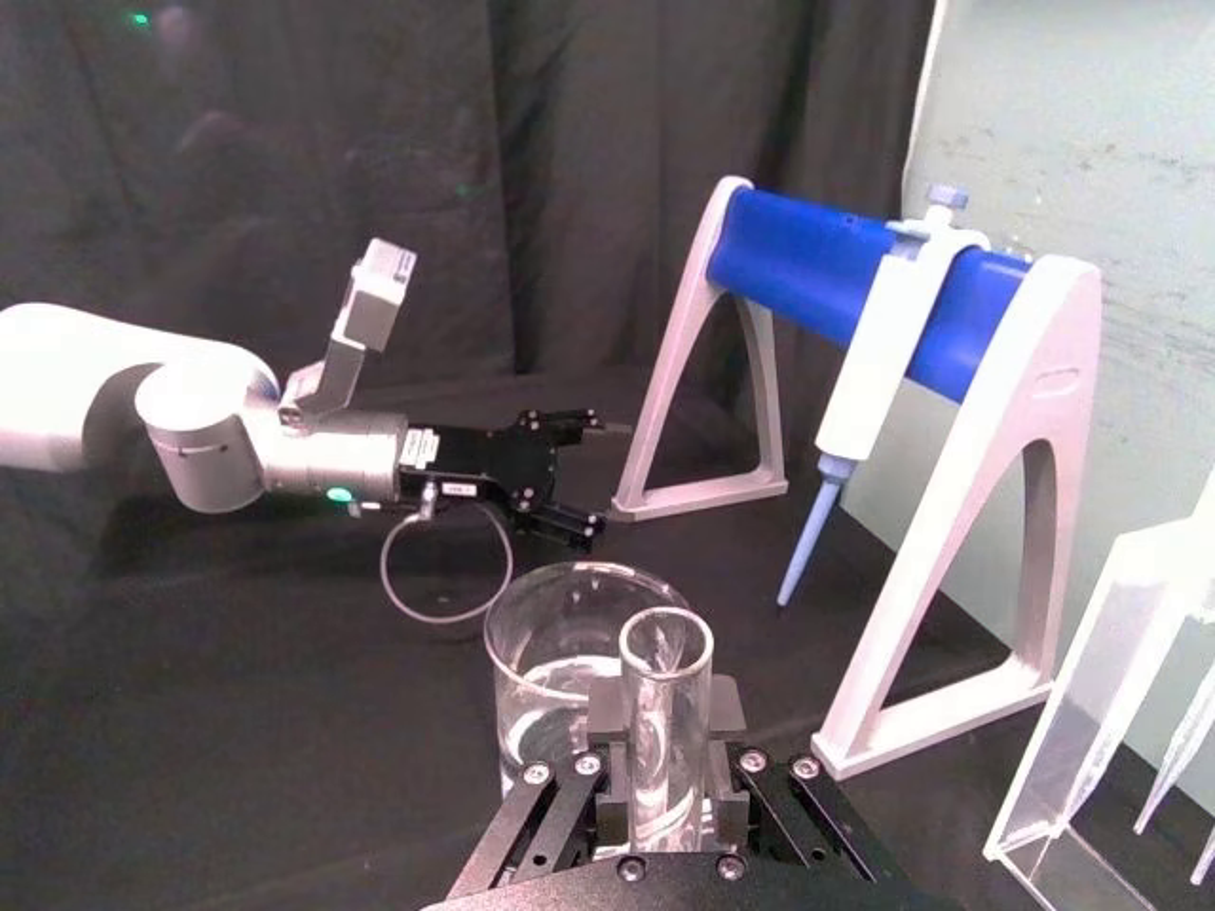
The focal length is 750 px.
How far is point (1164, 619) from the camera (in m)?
0.28
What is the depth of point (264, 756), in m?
0.41
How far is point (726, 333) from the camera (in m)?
1.01
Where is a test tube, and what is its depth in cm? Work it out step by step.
Position in the image: (665, 640)
Edge pixels: (627, 729), (707, 729)
Span in pixels = 707 - 627 = 80 px
Physical span ≈ 1.5 cm
Depth = focal length * physical span / span in pixels = 750 * 1.5 / 80 = 14.1 cm
